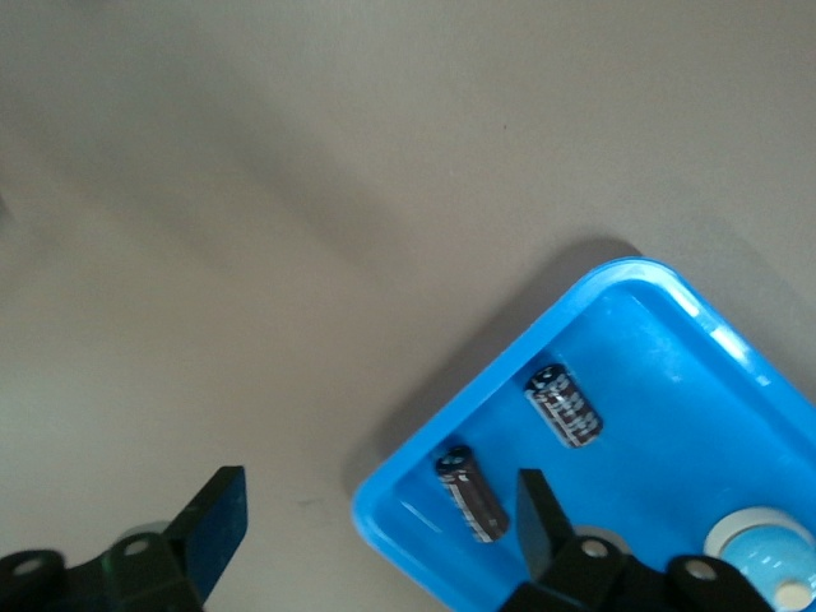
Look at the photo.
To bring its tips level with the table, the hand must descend 6.7 in.
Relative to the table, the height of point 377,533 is 1.3 in.
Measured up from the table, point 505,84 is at 0.0 in.
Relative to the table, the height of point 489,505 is 1.1 in.
